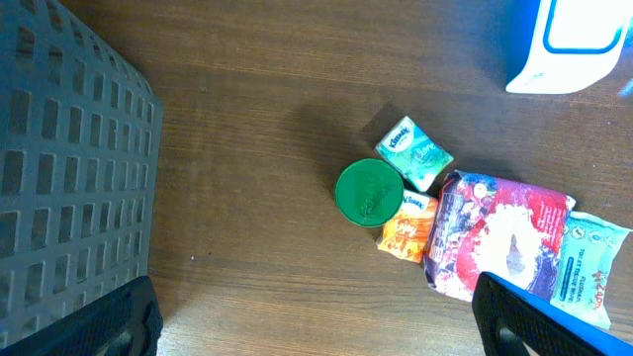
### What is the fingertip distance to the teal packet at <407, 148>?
11.5 inches in a straight line.

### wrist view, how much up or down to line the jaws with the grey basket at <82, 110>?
Around 0.4 inches up, I think.

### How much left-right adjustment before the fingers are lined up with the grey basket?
Best guess: 7.3 inches to the left.

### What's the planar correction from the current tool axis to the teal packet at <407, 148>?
It's 4.0 inches to the right and 2.2 inches down.

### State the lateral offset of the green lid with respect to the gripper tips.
Probably 2.0 inches to the right.

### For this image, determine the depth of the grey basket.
The camera is 9.8 inches from the grey basket.

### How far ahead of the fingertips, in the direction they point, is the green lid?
Approximately 8.0 inches.

